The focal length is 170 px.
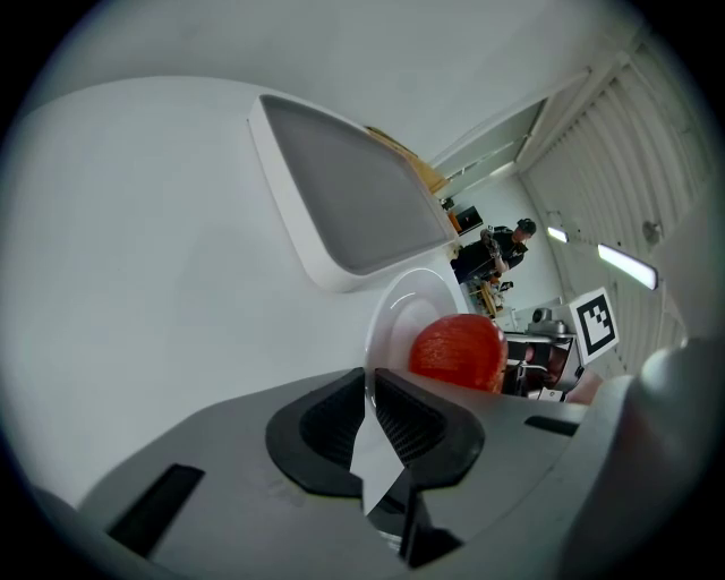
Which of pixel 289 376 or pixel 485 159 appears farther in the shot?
pixel 485 159

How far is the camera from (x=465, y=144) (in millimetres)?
993

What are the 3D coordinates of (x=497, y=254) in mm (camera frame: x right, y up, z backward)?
(1310, 354, -1441)

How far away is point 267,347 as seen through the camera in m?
0.09

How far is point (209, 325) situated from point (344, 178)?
8.24 inches

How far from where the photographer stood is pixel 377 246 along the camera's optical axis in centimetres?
19.0

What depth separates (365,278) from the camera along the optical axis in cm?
12.7

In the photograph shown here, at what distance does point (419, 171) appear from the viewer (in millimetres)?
1144

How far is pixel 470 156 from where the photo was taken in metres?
1.77

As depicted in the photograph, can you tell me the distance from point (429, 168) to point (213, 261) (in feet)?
5.20

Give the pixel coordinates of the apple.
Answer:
(458,352)

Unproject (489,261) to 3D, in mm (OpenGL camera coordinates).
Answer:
(1278, 297, -1532)

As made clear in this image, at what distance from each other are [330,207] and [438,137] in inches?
50.15

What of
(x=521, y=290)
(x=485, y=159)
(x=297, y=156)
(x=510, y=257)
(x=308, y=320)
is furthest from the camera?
(x=521, y=290)

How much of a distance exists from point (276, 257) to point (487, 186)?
17.974 feet

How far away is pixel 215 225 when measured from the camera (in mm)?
92

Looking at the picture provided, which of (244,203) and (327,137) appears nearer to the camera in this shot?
(244,203)

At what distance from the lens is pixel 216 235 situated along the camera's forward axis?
0.09 m

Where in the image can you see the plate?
(400, 320)
